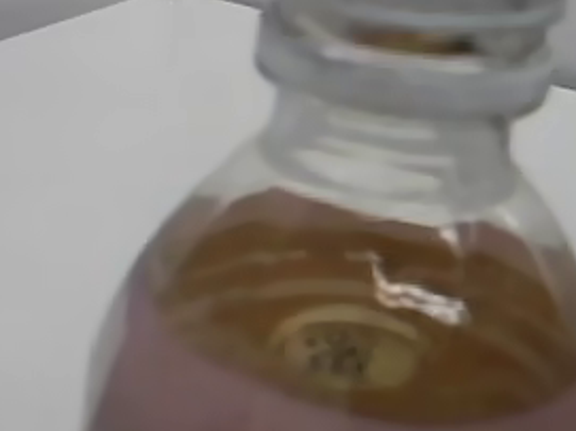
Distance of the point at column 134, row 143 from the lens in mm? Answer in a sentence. The point at column 134, row 143 sits 508 millimetres from the camera.
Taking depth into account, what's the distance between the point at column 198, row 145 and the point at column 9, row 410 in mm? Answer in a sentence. Measured in 3D, the distance from the point at column 198, row 145 to the point at column 9, row 410 is 211 millimetres.
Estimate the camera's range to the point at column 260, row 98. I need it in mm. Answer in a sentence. The point at column 260, row 98 sits 569 millimetres from the camera.
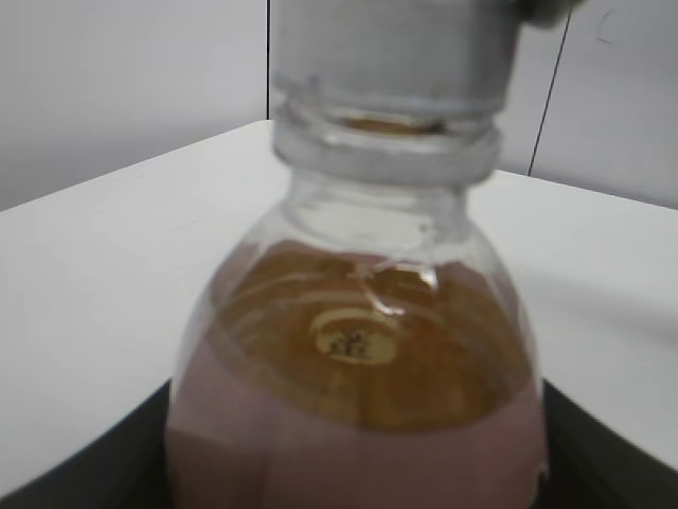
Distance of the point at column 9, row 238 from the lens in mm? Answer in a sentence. The point at column 9, row 238 sits 398 millimetres from the camera.
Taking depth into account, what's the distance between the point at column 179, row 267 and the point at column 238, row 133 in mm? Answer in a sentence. Measured in 3D, the distance from the point at column 179, row 267 to the point at column 238, row 133 is 306 millimetres.
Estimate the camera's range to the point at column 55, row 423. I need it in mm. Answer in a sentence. The point at column 55, row 423 sits 251 millimetres from the camera.
